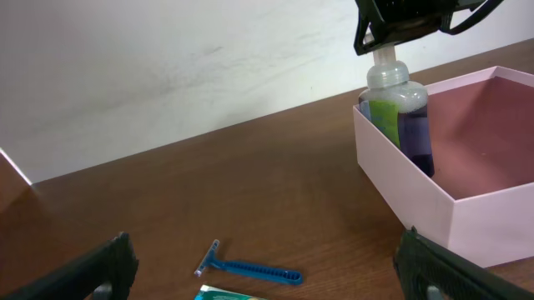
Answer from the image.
<question>The blue razor, relative to the gripper: left side or right side?</question>
<answer>left</answer>
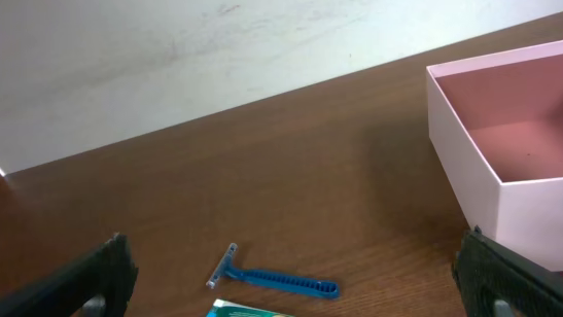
<question>The blue razor, relative to the gripper: left side or right side?</question>
<answer>right</answer>
